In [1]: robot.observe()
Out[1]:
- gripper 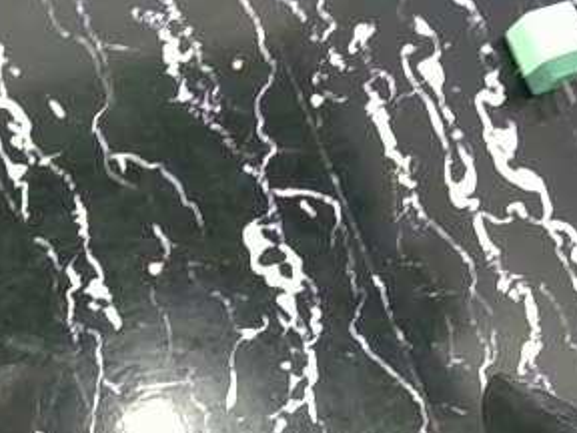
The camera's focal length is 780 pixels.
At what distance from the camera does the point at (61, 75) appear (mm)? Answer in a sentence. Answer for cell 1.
The range from the camera to the point at (61, 75) is 406 mm.

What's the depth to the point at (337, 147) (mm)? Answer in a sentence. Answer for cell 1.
The depth at the point at (337, 147) is 446 mm.

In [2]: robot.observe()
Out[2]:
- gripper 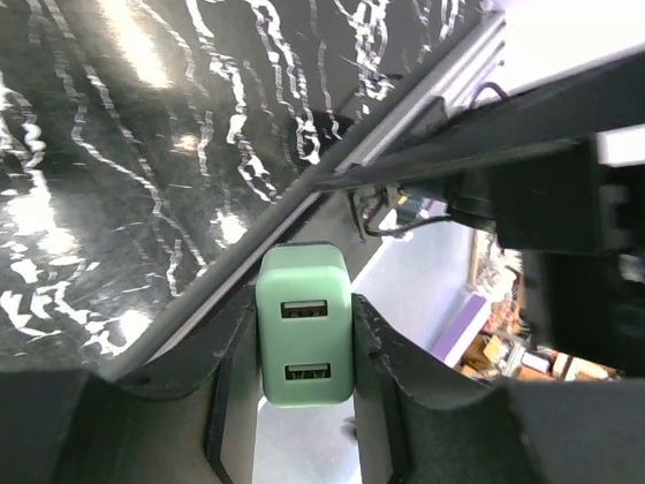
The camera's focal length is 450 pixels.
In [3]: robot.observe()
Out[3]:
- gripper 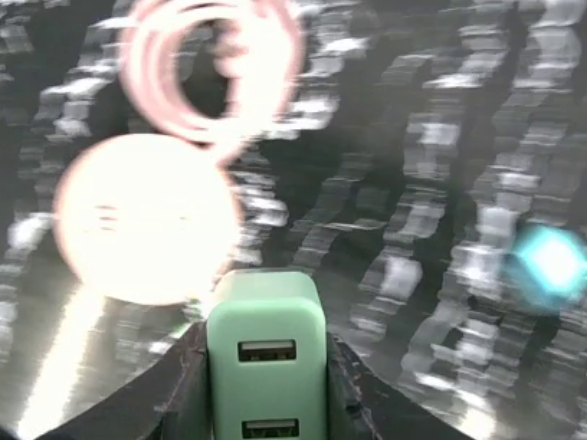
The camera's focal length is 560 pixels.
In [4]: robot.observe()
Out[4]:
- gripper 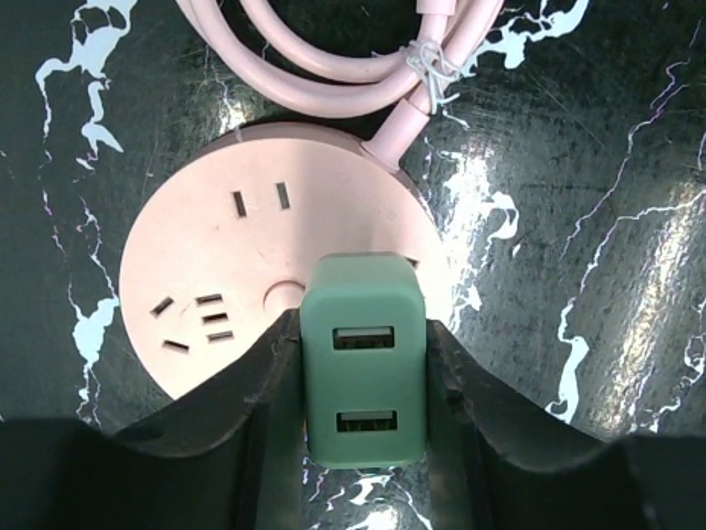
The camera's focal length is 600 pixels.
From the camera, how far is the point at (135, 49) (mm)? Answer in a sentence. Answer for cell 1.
The point at (135, 49) is at a depth of 424 mm.

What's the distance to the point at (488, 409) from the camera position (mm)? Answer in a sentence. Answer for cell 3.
The point at (488, 409) is at a depth of 386 mm.

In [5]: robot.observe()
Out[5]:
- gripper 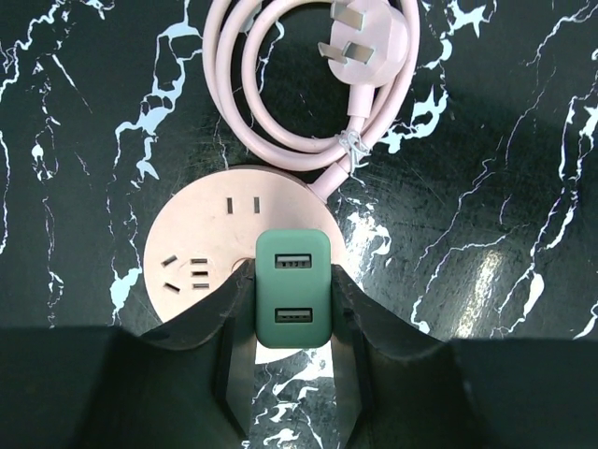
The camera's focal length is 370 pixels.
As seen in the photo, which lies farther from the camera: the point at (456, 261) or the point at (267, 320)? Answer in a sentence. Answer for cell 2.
Comparing the point at (267, 320) and the point at (456, 261), the more distant object is the point at (456, 261).

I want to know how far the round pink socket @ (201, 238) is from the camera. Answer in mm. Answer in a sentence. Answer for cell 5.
The picture puts the round pink socket @ (201, 238) at a depth of 171 mm.

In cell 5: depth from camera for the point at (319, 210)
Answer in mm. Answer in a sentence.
The point at (319, 210) sits 169 mm from the camera.

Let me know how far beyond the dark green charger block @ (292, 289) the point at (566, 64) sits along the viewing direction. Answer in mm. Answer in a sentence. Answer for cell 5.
With the dark green charger block @ (292, 289) set to zero depth, the point at (566, 64) sits at 64 mm.

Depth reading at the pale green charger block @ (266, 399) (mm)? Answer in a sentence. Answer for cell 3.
In camera coordinates, the pale green charger block @ (266, 399) has a depth of 123 mm.

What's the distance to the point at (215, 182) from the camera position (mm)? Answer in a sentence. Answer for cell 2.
The point at (215, 182) appears at a camera distance of 316 mm.

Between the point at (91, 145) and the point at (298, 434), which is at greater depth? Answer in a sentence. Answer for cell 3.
Between the point at (91, 145) and the point at (298, 434), the object deeper in the scene is the point at (91, 145).

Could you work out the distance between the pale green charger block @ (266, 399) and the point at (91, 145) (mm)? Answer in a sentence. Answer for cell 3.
As the crow flies, the pale green charger block @ (266, 399) to the point at (91, 145) is 276 mm.

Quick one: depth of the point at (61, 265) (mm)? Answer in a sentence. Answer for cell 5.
The point at (61, 265) is at a depth of 203 mm.

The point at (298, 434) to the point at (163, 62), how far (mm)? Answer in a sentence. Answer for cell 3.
A straight line from the point at (298, 434) to the point at (163, 62) would be 295 mm long.

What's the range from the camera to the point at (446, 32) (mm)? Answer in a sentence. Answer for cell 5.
The z-distance from the camera to the point at (446, 32) is 185 mm.

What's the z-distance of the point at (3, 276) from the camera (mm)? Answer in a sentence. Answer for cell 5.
In camera coordinates, the point at (3, 276) has a depth of 203 mm.

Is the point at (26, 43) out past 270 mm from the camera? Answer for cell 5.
no

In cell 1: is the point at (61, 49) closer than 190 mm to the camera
no

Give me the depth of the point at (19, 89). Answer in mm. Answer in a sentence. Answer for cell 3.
The camera sees the point at (19, 89) at a depth of 350 mm.

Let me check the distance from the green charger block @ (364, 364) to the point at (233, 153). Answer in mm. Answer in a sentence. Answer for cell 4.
The distance of the green charger block @ (364, 364) from the point at (233, 153) is about 73 mm.

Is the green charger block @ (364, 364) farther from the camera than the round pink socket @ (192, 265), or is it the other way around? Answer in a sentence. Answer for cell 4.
Checking the green charger block @ (364, 364) against the round pink socket @ (192, 265), the farther from the camera turns out to be the round pink socket.

